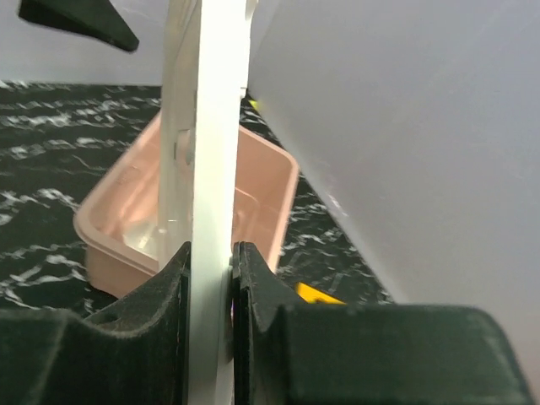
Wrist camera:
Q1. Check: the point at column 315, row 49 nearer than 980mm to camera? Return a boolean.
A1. true

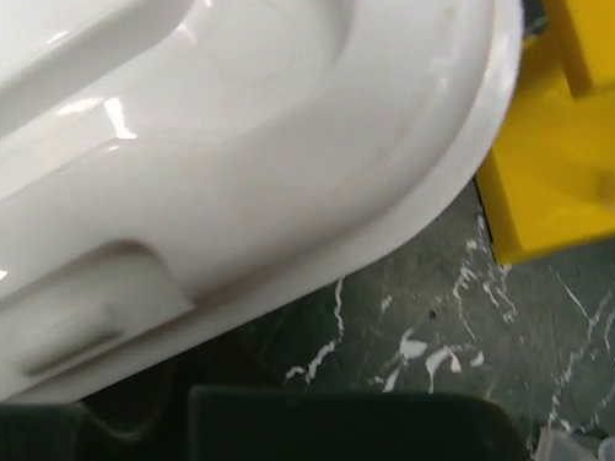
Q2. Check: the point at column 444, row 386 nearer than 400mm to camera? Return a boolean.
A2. true

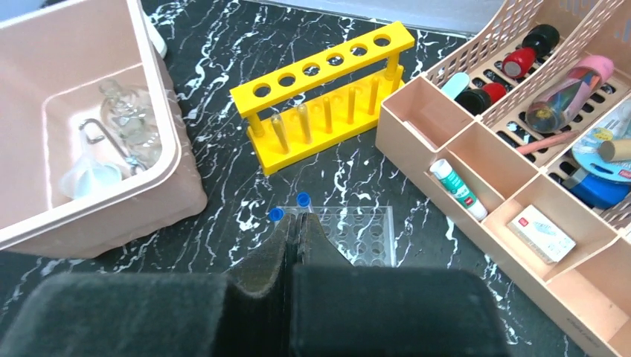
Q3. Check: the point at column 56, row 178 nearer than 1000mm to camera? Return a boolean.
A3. true

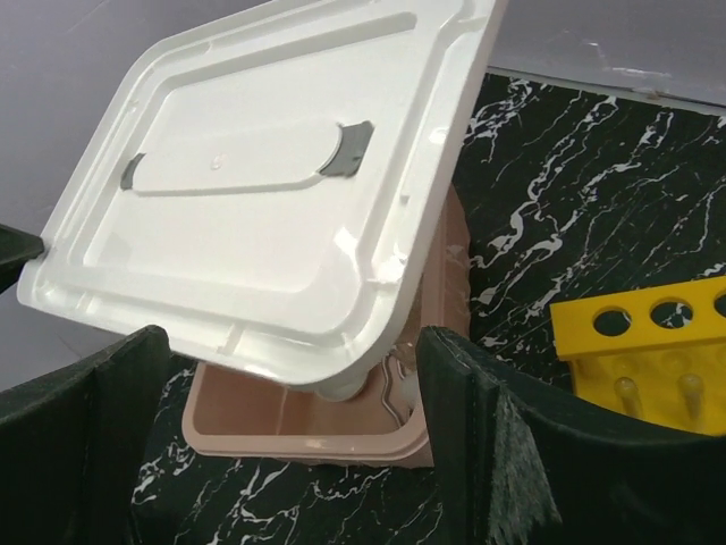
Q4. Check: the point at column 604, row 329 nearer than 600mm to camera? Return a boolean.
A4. true

